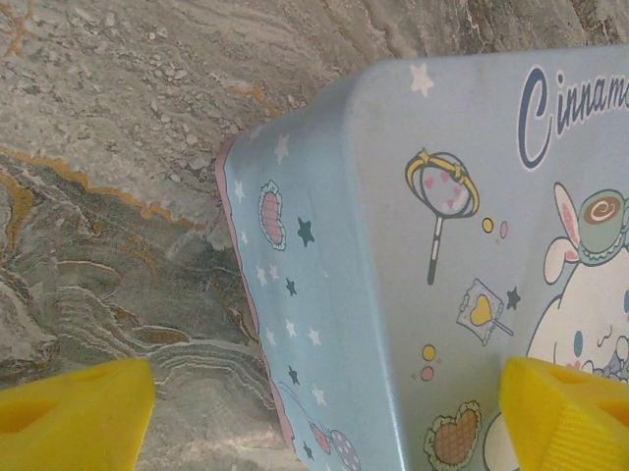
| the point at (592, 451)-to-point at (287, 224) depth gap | 23 mm |
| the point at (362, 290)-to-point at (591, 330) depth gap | 45 mm |
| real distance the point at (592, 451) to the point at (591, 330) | 63 mm |
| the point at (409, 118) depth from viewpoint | 69 mm |
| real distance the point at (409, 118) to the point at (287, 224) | 34 mm |
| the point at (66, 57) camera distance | 103 mm |
